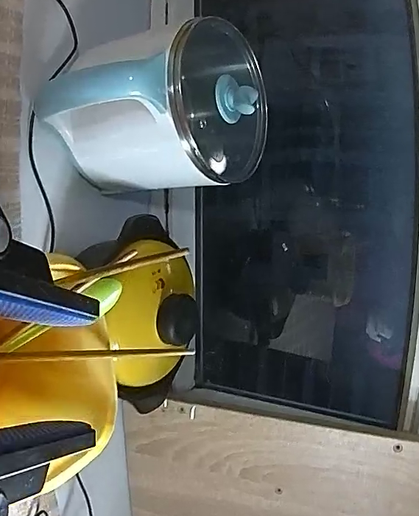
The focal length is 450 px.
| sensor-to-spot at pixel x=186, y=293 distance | 0.436 meters. |
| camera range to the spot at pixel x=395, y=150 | 0.473 meters. |
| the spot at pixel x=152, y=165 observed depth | 0.406 meters. |
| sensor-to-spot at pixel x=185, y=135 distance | 0.370 meters. |
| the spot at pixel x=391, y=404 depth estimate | 0.491 meters. |
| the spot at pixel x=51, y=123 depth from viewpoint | 0.399 meters. |
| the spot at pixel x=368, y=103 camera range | 0.485 meters. |
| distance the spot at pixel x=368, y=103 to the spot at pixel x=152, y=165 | 0.263 meters. |
